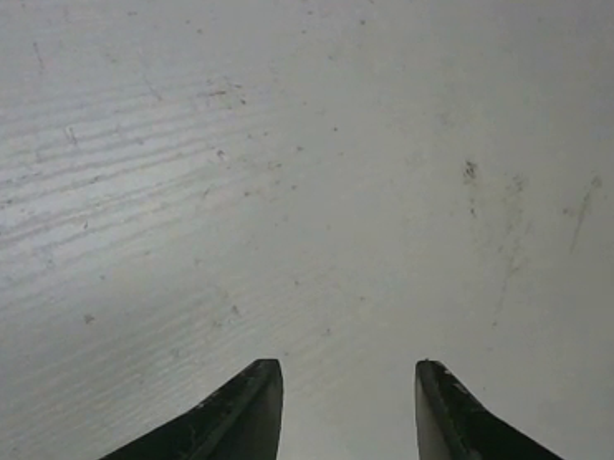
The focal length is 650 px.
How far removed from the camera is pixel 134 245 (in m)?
0.192

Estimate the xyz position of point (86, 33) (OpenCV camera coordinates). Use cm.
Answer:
(-6.3, -5.6, 20.0)

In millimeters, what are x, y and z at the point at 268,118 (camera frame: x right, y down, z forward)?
(-12, -38, 228)

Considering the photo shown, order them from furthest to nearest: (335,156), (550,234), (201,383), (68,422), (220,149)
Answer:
1. (550,234)
2. (335,156)
3. (220,149)
4. (201,383)
5. (68,422)

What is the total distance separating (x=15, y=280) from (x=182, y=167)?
0.059m

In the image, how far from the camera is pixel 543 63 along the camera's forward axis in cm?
32.8

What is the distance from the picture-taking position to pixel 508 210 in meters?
0.289

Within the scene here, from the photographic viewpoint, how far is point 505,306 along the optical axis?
27.4 centimetres

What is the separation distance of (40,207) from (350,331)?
0.106 m

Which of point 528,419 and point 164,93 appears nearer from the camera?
point 164,93

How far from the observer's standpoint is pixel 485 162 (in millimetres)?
287

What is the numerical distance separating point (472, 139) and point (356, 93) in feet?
0.208

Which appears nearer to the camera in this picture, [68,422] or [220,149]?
[68,422]

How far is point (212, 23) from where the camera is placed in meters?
0.225

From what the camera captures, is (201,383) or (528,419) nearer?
(201,383)

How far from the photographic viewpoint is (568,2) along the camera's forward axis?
35.3 cm

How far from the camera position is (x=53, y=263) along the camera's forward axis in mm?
179

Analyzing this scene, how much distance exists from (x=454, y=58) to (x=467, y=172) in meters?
0.052

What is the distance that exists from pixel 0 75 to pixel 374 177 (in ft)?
0.416

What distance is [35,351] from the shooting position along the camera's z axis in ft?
0.563

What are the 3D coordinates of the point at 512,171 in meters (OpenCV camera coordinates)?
(0.095, -0.027, 0.296)

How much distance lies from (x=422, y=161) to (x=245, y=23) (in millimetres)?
86

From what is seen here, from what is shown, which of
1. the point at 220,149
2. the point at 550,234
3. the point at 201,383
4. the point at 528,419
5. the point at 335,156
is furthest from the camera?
the point at 550,234
